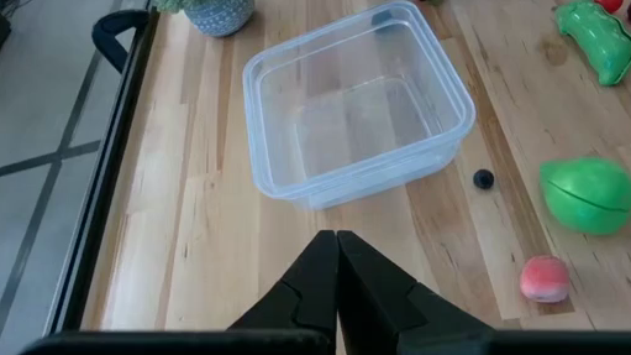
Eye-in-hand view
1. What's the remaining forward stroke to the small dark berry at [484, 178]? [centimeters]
19.3
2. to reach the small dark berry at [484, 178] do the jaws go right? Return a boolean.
True
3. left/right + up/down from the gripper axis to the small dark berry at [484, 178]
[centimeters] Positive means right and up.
[12.7, -4.7]
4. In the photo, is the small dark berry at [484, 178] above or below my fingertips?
Above
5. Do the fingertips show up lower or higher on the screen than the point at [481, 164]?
Lower
